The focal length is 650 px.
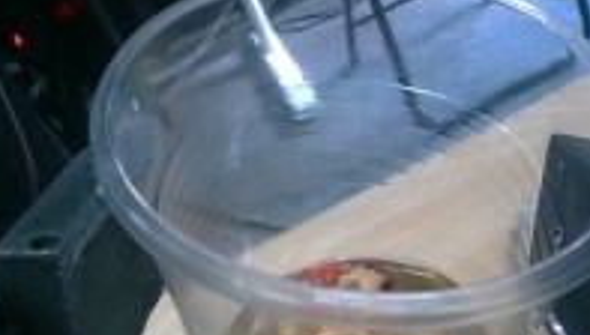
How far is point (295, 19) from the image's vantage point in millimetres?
120

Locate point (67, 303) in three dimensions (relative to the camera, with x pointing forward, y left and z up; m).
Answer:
(0.074, 0.026, -0.016)

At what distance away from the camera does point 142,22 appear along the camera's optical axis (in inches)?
79.87

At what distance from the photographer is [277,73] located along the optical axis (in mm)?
127

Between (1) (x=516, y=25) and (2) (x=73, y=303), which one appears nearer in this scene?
(2) (x=73, y=303)

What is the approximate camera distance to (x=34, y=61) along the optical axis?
5.947 ft

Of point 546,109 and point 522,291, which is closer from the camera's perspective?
point 522,291

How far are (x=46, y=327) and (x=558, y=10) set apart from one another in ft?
5.412

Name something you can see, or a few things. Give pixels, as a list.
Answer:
- clear plastic cup (360,249)

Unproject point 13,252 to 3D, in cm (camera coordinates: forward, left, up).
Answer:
(7.2, 3.1, -1.0)

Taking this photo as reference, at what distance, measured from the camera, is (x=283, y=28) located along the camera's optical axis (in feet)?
0.394

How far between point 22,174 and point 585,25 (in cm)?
120.6

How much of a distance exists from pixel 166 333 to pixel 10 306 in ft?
1.125

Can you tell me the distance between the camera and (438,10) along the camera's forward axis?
0.115 m

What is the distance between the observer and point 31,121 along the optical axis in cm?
131.6

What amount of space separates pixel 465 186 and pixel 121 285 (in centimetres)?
7.4

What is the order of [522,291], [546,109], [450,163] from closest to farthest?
[522,291] < [546,109] < [450,163]

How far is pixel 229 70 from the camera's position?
11.6 cm
